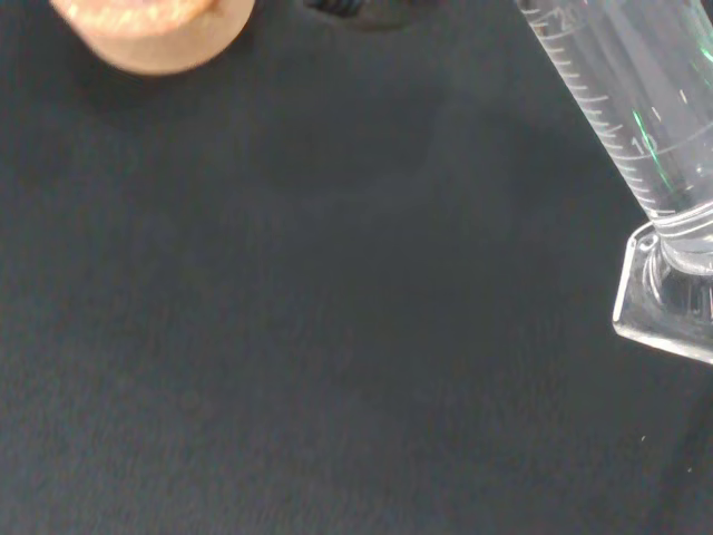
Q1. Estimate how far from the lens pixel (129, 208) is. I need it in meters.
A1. 0.273 meters

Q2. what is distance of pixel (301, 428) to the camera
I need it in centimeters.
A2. 25.1 centimeters

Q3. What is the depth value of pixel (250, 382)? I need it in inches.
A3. 10.1 inches

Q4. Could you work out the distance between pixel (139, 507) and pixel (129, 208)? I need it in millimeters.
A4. 114 millimeters

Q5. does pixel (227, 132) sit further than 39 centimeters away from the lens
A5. No

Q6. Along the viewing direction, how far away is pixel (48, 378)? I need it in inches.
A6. 10.3 inches

